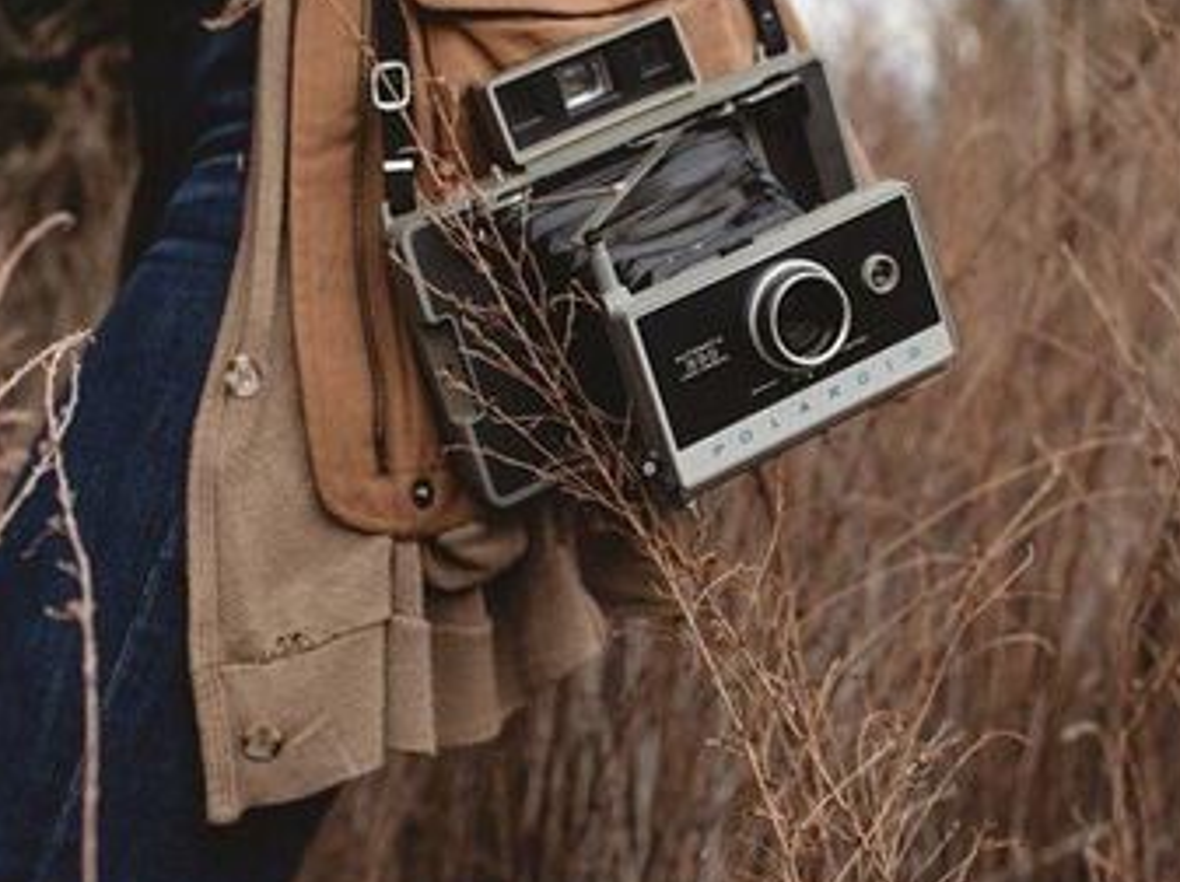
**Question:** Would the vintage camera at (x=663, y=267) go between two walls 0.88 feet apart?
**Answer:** yes

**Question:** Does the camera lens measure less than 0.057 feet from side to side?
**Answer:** no

